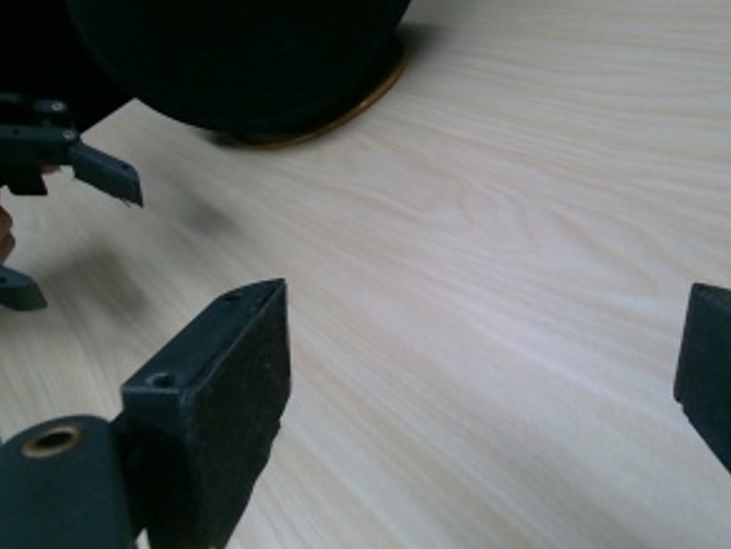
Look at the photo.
The spot at [239, 31] to the spot at pixel [511, 502], how far?
Answer: roughly 311 mm
depth from camera for the spot at pixel [629, 11]
Answer: roughly 332 mm
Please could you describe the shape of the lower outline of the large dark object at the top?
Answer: Rounded, curving smoothly
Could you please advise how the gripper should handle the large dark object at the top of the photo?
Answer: Approach it slowly and grip it gently by an edge, since its material isn't clear.
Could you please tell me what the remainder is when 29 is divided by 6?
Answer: 5
Which is closest to the camera between the spot at pixel [436, 194] and the spot at [239, 31]?
Answer: the spot at pixel [436, 194]
What's the camera's distance to the spot at pixel [511, 502]?
Answer: roughly 175 mm
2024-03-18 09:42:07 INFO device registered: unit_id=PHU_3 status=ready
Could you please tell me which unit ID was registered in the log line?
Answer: PHU_3
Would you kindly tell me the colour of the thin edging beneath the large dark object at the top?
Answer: Golden brown
